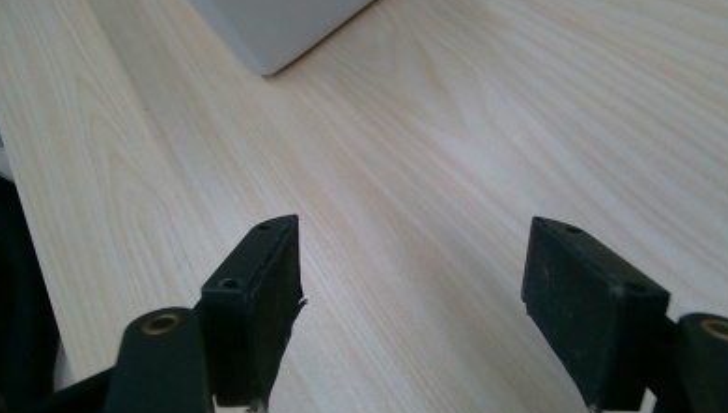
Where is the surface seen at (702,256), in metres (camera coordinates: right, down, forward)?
(0.135, 0.020, 0.157)

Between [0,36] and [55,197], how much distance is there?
0.616 feet

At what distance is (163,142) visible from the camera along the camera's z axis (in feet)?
0.842

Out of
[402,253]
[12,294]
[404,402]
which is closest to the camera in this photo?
[404,402]

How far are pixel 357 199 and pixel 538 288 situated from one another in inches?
4.83

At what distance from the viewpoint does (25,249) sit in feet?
1.125

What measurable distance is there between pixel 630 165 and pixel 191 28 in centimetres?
28.5

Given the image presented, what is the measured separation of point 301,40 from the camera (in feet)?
0.775

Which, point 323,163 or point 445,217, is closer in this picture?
point 445,217

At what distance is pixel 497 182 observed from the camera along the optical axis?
0.190 metres

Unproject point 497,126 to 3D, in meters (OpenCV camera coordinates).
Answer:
(0.066, -0.040, 0.200)

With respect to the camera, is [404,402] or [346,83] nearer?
[404,402]

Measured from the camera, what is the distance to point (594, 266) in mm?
74

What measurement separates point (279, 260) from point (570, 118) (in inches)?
6.56

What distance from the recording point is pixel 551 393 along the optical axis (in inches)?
6.12

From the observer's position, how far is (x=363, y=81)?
9.10 inches

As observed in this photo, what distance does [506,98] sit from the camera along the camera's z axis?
0.204 meters
